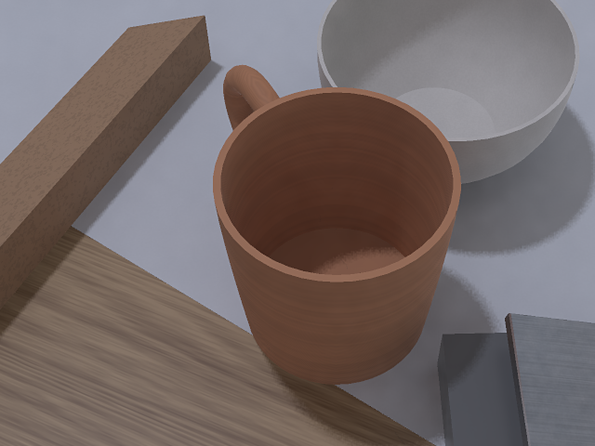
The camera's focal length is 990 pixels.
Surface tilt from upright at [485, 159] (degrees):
5
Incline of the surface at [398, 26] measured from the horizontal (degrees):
63
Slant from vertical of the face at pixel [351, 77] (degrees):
35
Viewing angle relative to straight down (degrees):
36
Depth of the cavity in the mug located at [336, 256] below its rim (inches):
2.7
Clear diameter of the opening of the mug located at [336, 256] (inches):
2.8
